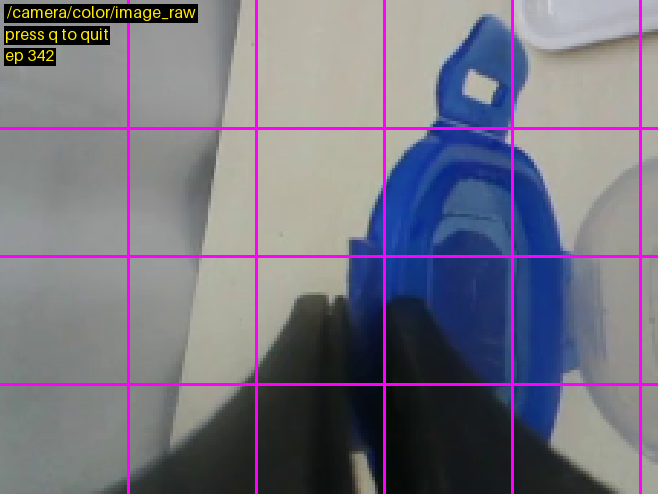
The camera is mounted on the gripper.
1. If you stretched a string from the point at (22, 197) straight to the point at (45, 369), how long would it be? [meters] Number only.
0.118
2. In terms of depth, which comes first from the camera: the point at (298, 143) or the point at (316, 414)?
point at (316, 414)
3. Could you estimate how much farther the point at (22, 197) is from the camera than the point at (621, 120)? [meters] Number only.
0.158
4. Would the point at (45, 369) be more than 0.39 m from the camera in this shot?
yes
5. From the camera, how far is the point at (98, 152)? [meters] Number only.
0.554
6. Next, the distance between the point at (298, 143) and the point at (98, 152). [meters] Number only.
0.143
